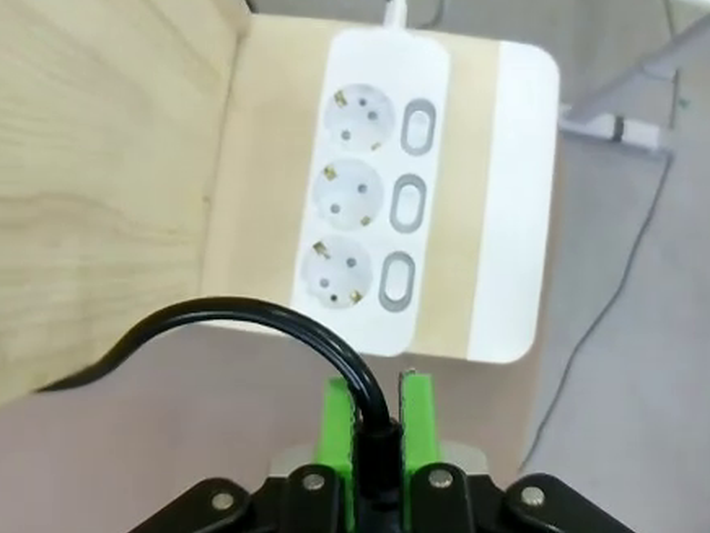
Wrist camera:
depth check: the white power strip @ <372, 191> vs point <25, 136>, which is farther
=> From the camera's viewpoint, the farther of the white power strip @ <372, 191> and point <25, 136> is the white power strip @ <372, 191>.
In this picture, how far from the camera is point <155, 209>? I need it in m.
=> The z-distance from the camera to point <155, 209> is 0.270 meters.
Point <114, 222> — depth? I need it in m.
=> Along the camera's viewing axis, point <114, 222> is 0.226 meters out.
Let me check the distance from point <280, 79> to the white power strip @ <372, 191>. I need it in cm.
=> The Euclidean distance from point <280, 79> to the white power strip @ <372, 191> measures 10.5 centimeters.
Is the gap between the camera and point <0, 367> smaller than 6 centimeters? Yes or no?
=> No.
